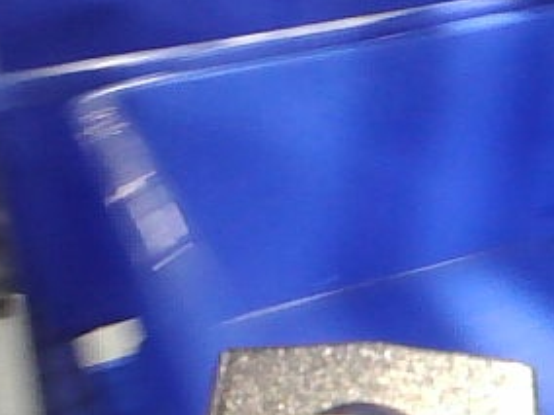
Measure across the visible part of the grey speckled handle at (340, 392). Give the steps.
Actual size: about 3.8 cm
Edge pixels: (213, 386), (536, 403)
Apparent size = sqrt((536 - 213)^2 + (403 - 386)^2) = 323 px
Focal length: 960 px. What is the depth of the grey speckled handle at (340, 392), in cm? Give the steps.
Depth = focal length * actual size / apparent size = 960 * 3.8 / 323 = 11.3 cm
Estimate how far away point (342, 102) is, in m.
0.58
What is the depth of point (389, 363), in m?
0.11
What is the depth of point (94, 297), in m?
0.56
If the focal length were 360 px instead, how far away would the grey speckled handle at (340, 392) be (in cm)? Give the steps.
Depth = focal length * actual size / apparent size = 360 * 3.8 / 323 = 4.2 cm
